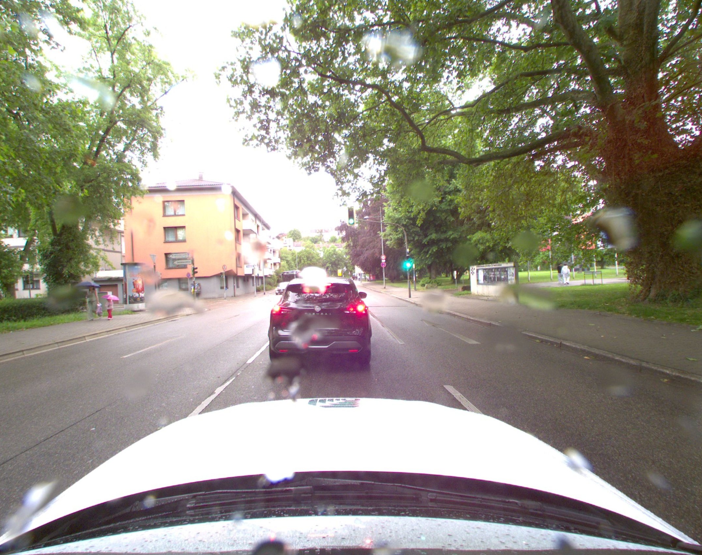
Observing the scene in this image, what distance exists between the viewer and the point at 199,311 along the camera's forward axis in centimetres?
1831

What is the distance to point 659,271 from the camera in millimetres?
10111

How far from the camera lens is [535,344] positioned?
290 inches

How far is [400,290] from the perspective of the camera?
108 ft

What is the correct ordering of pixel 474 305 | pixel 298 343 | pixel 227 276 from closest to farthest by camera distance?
1. pixel 298 343
2. pixel 474 305
3. pixel 227 276

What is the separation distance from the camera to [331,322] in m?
5.23

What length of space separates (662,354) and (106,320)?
17912 mm

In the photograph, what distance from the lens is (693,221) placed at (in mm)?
9528

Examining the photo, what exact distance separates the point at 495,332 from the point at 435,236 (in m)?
24.3

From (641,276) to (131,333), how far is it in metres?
17.0

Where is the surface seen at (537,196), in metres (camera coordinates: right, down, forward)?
(10.49, -4.53, 18.85)

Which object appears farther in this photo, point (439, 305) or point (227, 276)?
point (227, 276)

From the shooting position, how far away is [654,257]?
10.0m

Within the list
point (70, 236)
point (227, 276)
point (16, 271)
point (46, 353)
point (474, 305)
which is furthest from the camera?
point (227, 276)

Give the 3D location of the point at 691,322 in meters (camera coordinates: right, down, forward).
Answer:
(7.53, 1.00, 7.65)

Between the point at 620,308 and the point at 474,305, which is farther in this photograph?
the point at 474,305

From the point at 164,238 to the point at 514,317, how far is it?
111ft

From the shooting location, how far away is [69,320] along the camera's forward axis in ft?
43.0

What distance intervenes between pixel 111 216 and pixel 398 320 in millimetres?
14991

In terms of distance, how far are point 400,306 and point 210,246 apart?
2374cm

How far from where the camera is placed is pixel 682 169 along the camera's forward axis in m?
9.73

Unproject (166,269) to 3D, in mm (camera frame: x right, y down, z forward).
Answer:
(-19671, -838, 32389)
